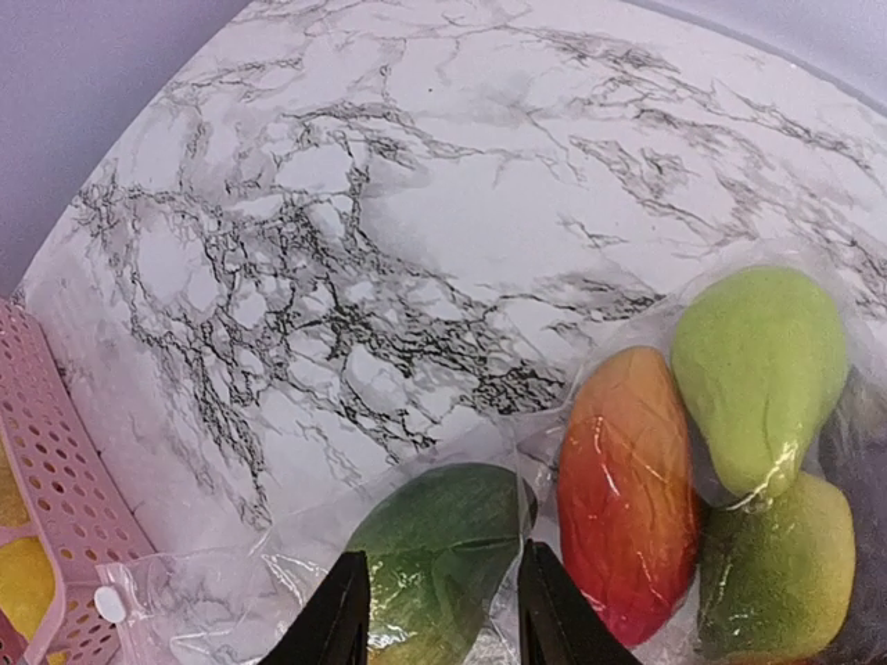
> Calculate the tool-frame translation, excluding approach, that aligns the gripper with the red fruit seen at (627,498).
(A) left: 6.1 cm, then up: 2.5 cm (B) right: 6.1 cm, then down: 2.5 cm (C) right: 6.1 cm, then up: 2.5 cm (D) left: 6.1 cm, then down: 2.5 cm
B
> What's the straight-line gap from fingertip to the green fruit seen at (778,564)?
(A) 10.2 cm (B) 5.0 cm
A
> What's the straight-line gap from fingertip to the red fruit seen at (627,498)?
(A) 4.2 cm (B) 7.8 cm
B
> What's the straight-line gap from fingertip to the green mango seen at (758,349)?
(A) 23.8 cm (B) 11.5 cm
B
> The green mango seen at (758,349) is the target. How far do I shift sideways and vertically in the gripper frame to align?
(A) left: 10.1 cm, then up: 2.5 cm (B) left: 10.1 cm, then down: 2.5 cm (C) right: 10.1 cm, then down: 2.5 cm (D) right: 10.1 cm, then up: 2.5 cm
D
